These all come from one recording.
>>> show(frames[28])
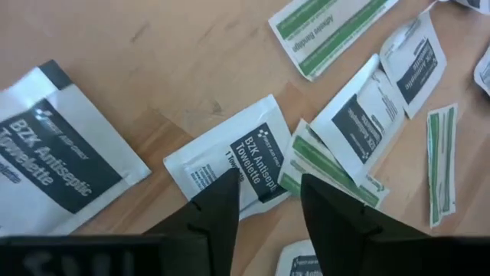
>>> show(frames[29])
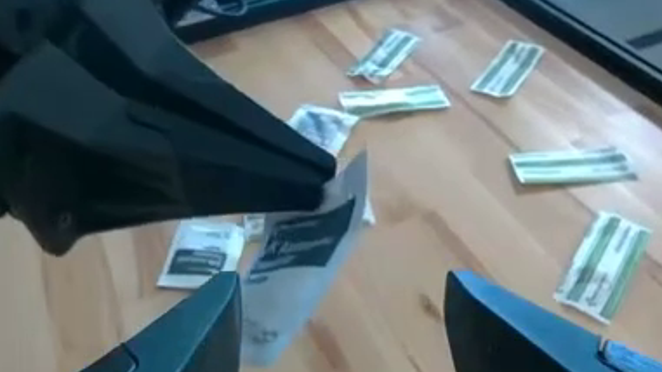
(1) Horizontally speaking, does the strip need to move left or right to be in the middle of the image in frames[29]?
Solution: left
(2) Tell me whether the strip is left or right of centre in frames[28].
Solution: right
